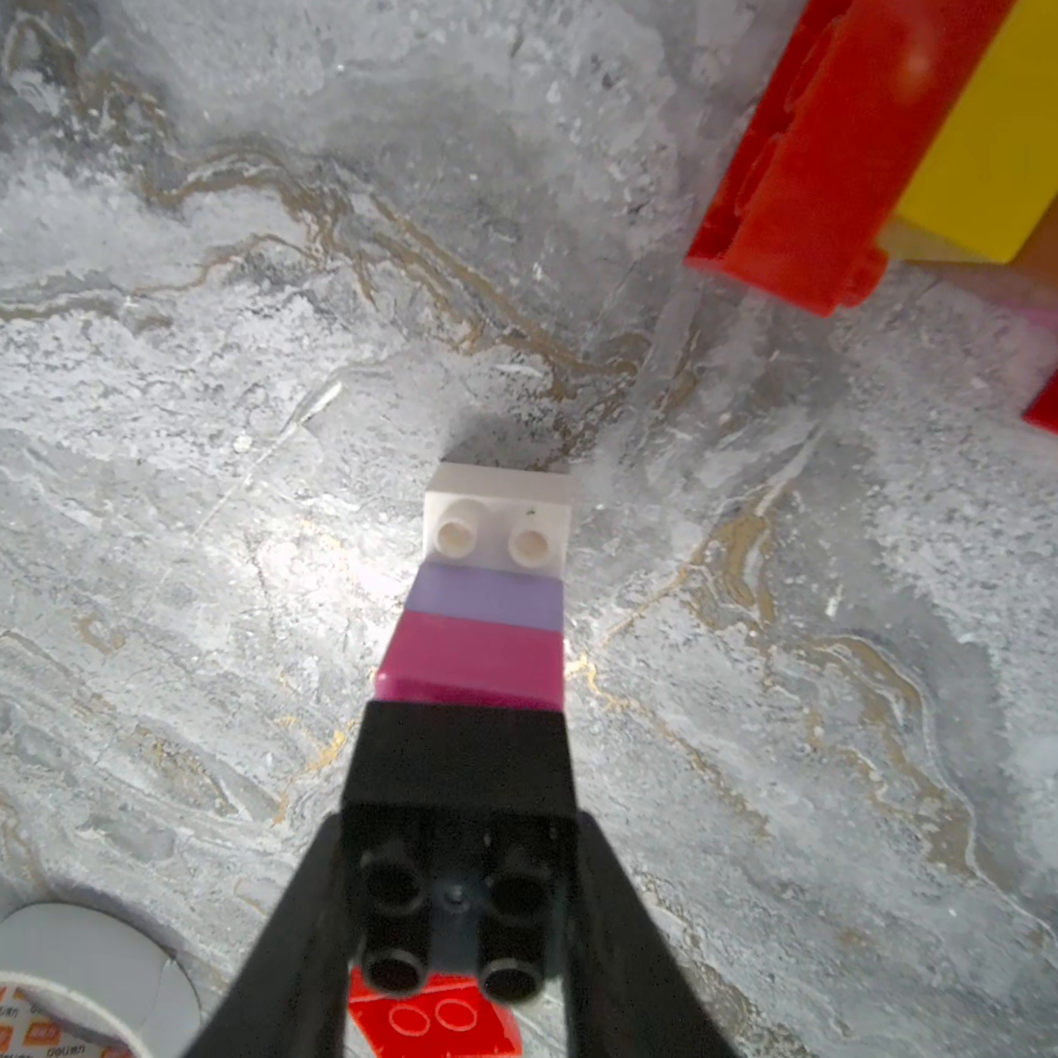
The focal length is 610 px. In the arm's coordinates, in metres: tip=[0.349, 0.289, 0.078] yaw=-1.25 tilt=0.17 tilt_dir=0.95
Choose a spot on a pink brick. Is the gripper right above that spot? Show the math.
Pink brick: pixel (472, 657)
Going straight down, the gripper lands at: (468, 849)
Gap right in the image ≈ -0.002 m
Gap up in the image ≈ 0.020 m
Image right, in the arm's axes = (cos(yaw), sin(yaw)) = (cos(-1.25), sin(-1.25)) = (0.315, -0.949)
Image up, in the arm's axes = (-sin(yaw), cos(yaw)) = (0.949, 0.315)
Move = gap right × image right + gap up × image up = -0.002 × (0.315, -0.949) + 0.020 × (0.949, 0.315) = (0.018, 0.008) m
Goal = tip + move = (0.349, 0.289) + (0.018, 0.008) = (0.367, 0.297) m
Distance to move = √(0.018² + 0.008²) = 0.01970 m
Lined up (within 0.02 m)? 0.01970 < 0.02, so yes
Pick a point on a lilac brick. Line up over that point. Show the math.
Lilac brick: pixel (485, 592)
Going straight down, the gripper lands at: (468, 849)
Gap right in the image ≈ -0.001 m
Gap up in the image ≈ 0.022 m
Image right, in the arm's axes = (cos(yaw), sin(yaw)) = (cos(-1.25), sin(-1.25)) = (0.315, -0.949)
Image up, in the arm's axes = (-sin(yaw), cos(yaw)) = (0.949, 0.315)
Move = gap right × image right + gap up × image up = -0.001 × (0.315, -0.949) + 0.022 × (0.949, 0.315) = (0.021, 0.008) m
Goal = tip + move = (0.349, 0.289) + (0.021, 0.008) = (0.370, 0.297) m
Distance to move = √(0.021² + 0.008²) = 0.022 m
Lined up already (within 0.02 m)? 0.022 ≥ 0.02, so no
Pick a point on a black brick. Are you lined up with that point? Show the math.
Black brick: pixel (459, 770)
Going straight down, the gripper lands at: (468, 849)
Gap right in the image ≈ -0.002 m
Gap up in the image ≈ 0.016 m
Image right, in the arm's axes = (cos(yaw), sin(yaw)) = (cos(-1.25), sin(-1.25)) = (0.315, -0.949)
Image up, in the arm's axes = (-sin(yaw), cos(yaw)) = (0.949, 0.315)
Move = gap right × image right + gap up × image up = -0.002 × (0.315, -0.949) + 0.016 × (0.949, 0.315) = (0.015, 0.007) m
Goal = tip + move = (0.349, 0.289) + (0.015, 0.007) = (0.364, 0.296) m
Distance to move = √(0.015² + 0.007²) = 0.017 m
Lined up (within 0.02 m)? 0.017 < 0.02, so yes
